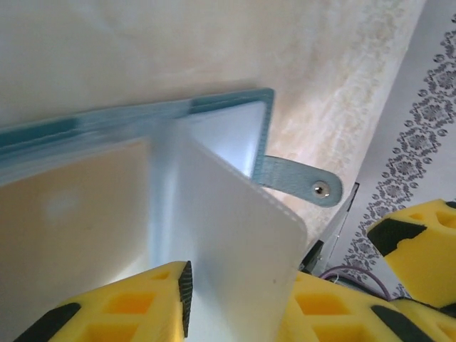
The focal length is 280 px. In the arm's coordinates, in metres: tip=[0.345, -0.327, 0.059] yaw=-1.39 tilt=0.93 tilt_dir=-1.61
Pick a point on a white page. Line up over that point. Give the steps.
White page: at (236, 236)
Spot straight below the gripper: (173, 240)
Error right in the image ~ -0.005 m, after correcting for the viewing angle (in raw pixels, the point is right of the landing spot)
Error up in the image ~ 0.028 m
Image right, in the arm's axes = (cos(yaw), sin(yaw)) = (cos(-1.39), sin(-1.39)) = (0.180, -0.984)
Image up, in the arm's axes = (-sin(yaw), cos(yaw)) = (0.984, 0.180)
Move = error right * image right + error up * image up = -0.005 * (0.180, -0.984) + 0.028 * (0.984, 0.180) = (0.027, 0.010) m
Goal = tip + move = (0.345, -0.327) + (0.027, 0.010) = (0.372, -0.317) m
Length of the move = sqrt(0.027**2 + 0.010**2) = 0.029 m
Lined up before the move (within 0.02 m)? 0.029 >= 0.02, so no
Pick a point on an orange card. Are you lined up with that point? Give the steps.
Orange card: at (71, 214)
Spot straight below the gripper: (173, 240)
Error right in the image ~ -0.024 m
Error up in the image ~ 0.023 m
Image right, in the arm's axes = (cos(yaw), sin(yaw)) = (cos(-1.39), sin(-1.39)) = (0.180, -0.984)
Image up, in the arm's axes = (-sin(yaw), cos(yaw)) = (0.984, 0.180)
Move = error right * image right + error up * image up = -0.024 * (0.180, -0.984) + 0.023 * (0.984, 0.180) = (0.018, 0.028) m
Goal = tip + move = (0.345, -0.327) + (0.018, 0.028) = (0.363, -0.299) m
Length of the move = sqrt(0.018**2 + 0.028**2) = 0.033 m
Lined up (within 0.02 m)? 0.033 >= 0.02, so no
